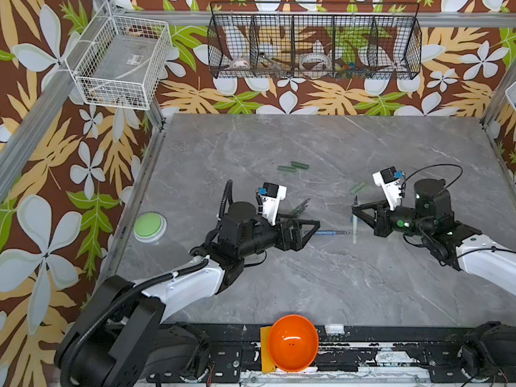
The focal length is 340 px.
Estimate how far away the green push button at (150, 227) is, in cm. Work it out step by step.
Edges: (133, 227), (168, 227)
Real size ~ 9.5 cm
Apparent size = 168 - 133 = 35 px
Depth = focal length * real size / apparent size = 340 * 9.5 / 35 = 92.3 cm
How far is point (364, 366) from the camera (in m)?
0.764
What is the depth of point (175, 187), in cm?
105.7
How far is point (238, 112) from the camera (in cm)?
125.0
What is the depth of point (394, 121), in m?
1.234
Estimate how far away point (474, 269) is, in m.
0.602
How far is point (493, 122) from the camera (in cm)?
123.7
